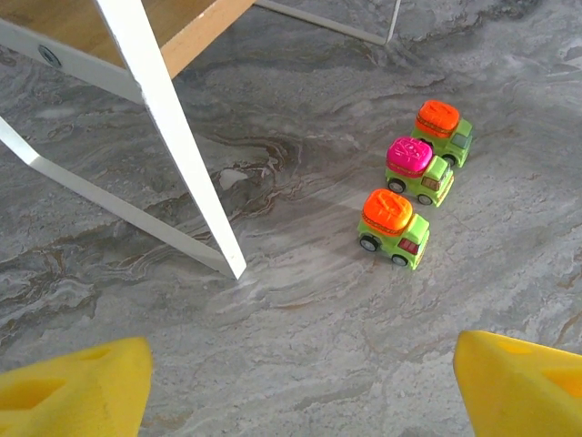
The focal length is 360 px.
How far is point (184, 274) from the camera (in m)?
0.241
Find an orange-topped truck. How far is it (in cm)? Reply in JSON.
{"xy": [441, 127], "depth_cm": 26.5}
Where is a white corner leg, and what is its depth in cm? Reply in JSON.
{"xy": [124, 17], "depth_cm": 8.7}
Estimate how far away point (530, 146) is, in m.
0.296
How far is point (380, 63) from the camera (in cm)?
34.9
